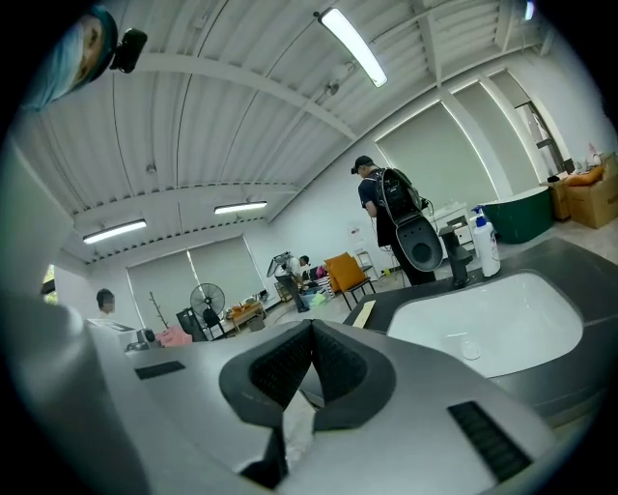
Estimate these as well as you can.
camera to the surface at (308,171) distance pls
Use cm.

The depth is 333.5 cm.

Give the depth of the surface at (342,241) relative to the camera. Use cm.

It's 345.8 cm away.

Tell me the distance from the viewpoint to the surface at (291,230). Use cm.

Somewhere near 449.8 cm.

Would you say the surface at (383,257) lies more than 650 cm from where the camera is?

No.

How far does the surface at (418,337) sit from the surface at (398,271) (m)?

I get 2.939 m.

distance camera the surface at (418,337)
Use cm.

I'd estimate 28.6 cm.

